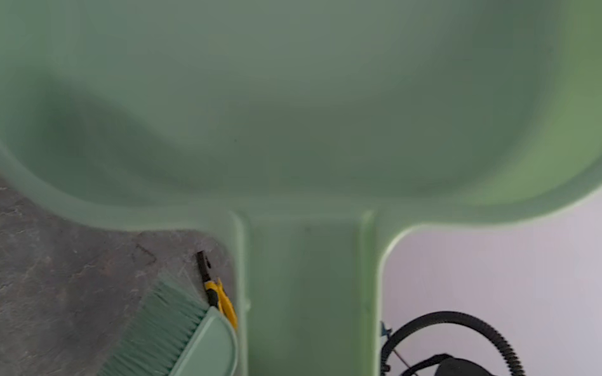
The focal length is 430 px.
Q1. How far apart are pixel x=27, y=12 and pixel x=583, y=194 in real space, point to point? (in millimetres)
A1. 120 millimetres

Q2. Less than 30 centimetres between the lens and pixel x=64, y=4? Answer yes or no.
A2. yes

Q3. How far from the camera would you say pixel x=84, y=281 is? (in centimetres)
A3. 51.9 centimetres

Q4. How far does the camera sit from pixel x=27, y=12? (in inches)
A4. 4.0 inches

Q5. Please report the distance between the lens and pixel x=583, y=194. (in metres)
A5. 0.075 metres

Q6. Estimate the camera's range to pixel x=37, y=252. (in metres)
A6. 0.478 metres

